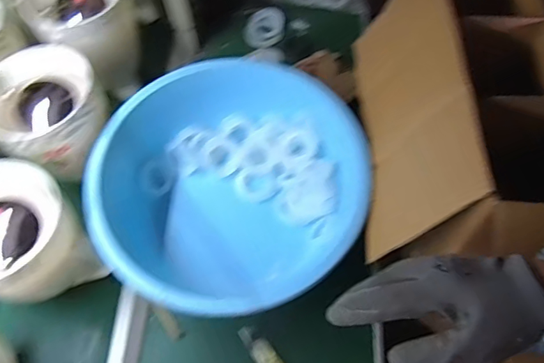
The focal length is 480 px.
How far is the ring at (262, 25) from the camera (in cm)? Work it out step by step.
Edge pixels: (243, 29), (285, 29)
Real span ≈ 8.2 cm
Span in the image = 285 − 243 = 42 px
Distance from the camera = focal length × real span / span in the image = 480 × 8.2 / 42 = 93.7 cm
